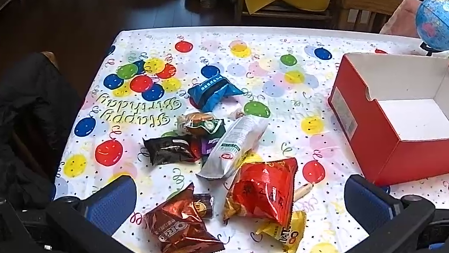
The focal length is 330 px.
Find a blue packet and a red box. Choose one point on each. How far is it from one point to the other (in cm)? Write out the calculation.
Blue packet: pixel (206, 94), depth ≈ 54.1 cm
Red box: pixel (413, 119), depth ≈ 58.5 cm
Gap in the image plane ≈ 40.7 cm
Depth gap = 58.5 - 54.1 = 4.4 cm
Distance = √(gap in the image plane² + depth gap²) = √(40.7² + 4.4²) = 40.9 cm
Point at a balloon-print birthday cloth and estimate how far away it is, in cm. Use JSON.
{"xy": [283, 70], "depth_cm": 66.8}
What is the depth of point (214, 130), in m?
0.470
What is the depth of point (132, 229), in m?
0.369
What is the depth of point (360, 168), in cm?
48.1
